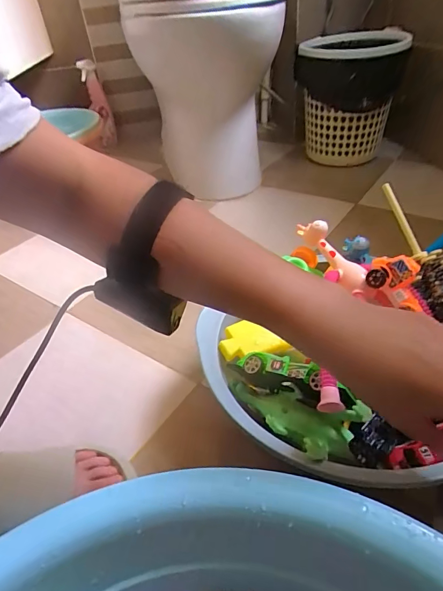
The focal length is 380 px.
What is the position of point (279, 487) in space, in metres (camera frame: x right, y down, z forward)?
(0.037, 0.123, 0.245)

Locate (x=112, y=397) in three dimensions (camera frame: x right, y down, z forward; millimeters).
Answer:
(-154, 145, 541)

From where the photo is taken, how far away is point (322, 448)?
0.351m

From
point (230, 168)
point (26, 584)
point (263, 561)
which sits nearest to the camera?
point (26, 584)

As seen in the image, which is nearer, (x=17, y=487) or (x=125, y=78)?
(x=17, y=487)

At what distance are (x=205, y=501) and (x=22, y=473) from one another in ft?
0.822

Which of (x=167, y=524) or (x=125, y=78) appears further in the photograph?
(x=125, y=78)

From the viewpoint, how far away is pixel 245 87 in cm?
88.5

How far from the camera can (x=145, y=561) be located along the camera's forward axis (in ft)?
0.853

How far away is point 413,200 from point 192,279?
919 millimetres

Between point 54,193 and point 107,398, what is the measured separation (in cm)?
36.7

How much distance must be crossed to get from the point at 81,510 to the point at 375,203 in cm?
85.4

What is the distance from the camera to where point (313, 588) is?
0.254m

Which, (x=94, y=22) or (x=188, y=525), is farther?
(x=94, y=22)

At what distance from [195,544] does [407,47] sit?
1082mm

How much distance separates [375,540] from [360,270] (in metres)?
0.266

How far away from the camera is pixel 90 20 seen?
129.8cm

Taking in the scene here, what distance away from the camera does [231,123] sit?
3.378 ft

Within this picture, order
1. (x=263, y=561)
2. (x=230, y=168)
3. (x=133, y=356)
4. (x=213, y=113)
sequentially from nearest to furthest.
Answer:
(x=263, y=561) < (x=133, y=356) < (x=213, y=113) < (x=230, y=168)

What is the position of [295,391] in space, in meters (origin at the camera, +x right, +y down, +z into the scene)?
(0.071, 0.093, 0.370)

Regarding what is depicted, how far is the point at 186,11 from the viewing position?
65.9 centimetres

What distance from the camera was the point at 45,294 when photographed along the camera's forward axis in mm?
729

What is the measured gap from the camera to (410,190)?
1002 millimetres
